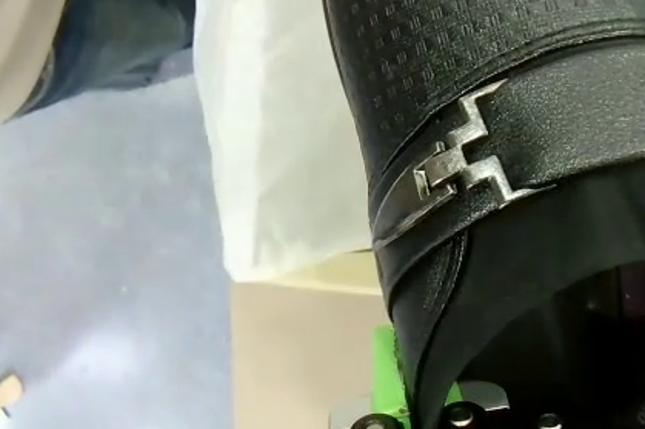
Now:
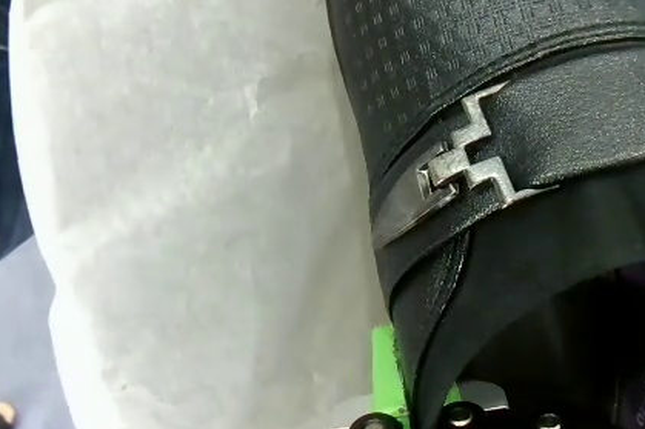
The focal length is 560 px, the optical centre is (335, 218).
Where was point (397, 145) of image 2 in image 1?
on the gripper
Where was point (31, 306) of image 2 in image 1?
[19, 232]
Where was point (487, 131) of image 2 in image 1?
moved
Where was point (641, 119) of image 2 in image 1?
moved
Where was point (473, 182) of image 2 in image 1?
moved
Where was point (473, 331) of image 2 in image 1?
on the gripper
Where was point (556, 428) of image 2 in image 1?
on the gripper
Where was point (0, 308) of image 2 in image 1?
out of view
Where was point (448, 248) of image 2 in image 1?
on the gripper
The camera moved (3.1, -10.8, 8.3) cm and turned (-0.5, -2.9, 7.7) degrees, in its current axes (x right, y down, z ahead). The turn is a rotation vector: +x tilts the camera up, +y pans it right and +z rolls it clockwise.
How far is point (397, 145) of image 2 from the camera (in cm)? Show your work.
Match in image 1: it moves with the camera, so can't triangulate
Estimated depth ≈ 11.5 cm
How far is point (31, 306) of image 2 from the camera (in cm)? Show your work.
Match in image 1: (19, 232)
Lens distortion: too large to triangulate
Estimated depth ≈ 143.0 cm
